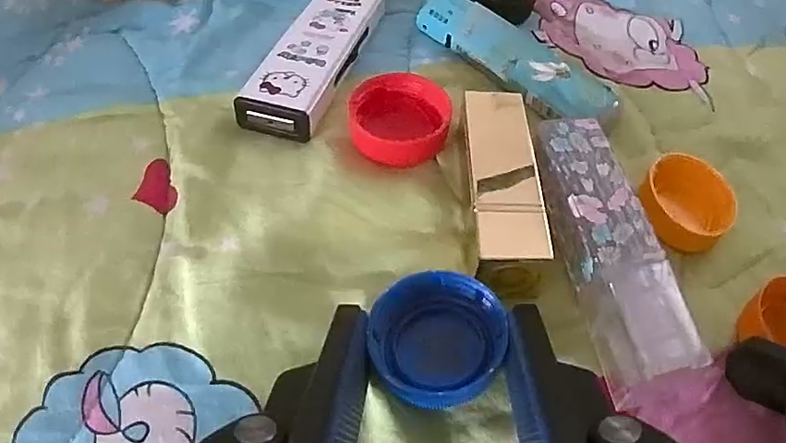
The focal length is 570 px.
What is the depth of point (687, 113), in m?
0.199
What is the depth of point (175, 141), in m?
0.156
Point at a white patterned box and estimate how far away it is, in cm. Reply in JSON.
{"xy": [313, 57], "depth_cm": 17.6}
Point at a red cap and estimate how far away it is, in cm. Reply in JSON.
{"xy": [401, 117], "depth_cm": 17.3}
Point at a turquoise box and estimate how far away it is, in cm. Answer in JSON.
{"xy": [521, 60], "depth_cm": 19.0}
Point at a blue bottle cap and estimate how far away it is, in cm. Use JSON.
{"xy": [436, 343], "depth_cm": 12.3}
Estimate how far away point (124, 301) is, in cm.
12.0
